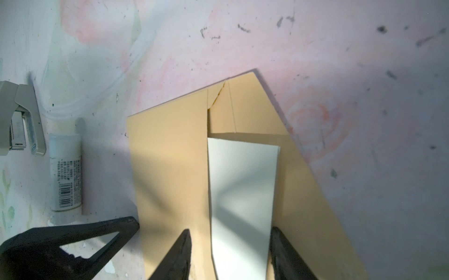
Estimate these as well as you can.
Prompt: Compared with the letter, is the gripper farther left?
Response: yes

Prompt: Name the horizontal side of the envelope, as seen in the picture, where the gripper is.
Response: right

